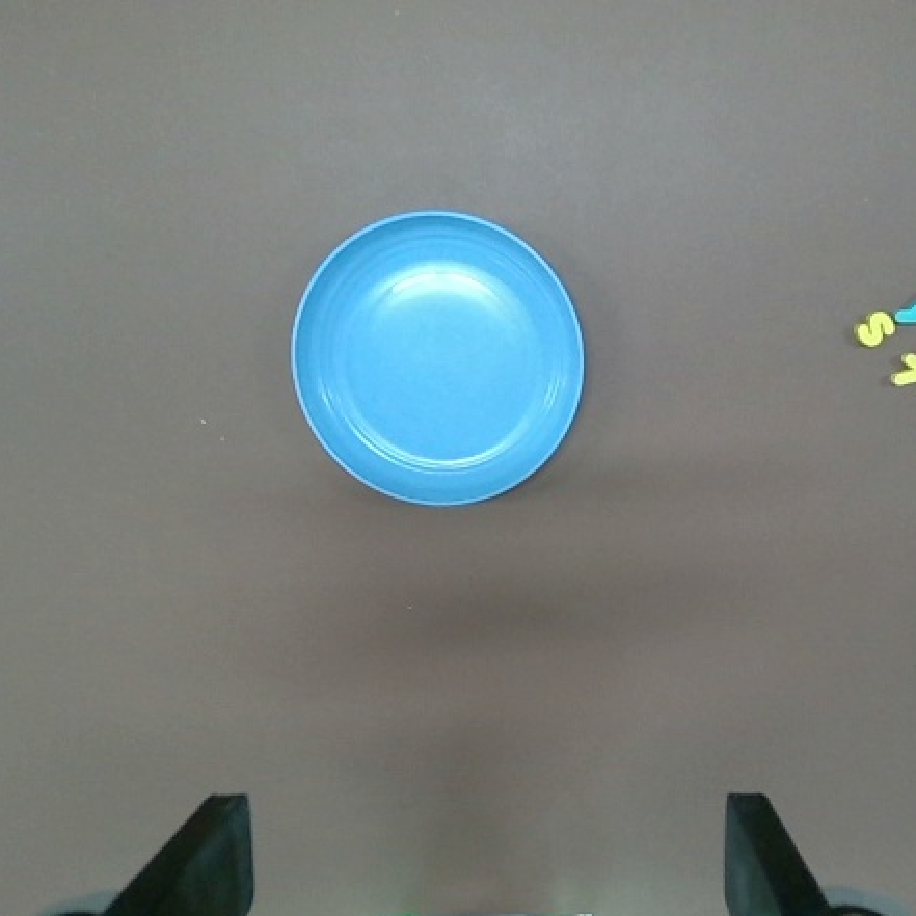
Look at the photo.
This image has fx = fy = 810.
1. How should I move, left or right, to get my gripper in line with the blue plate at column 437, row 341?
It's left for the blue plate at column 437, row 341.
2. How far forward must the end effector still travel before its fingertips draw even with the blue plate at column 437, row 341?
0.408m forward.
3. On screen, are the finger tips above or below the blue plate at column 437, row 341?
The finger tips appear below the blue plate at column 437, row 341 in the image.
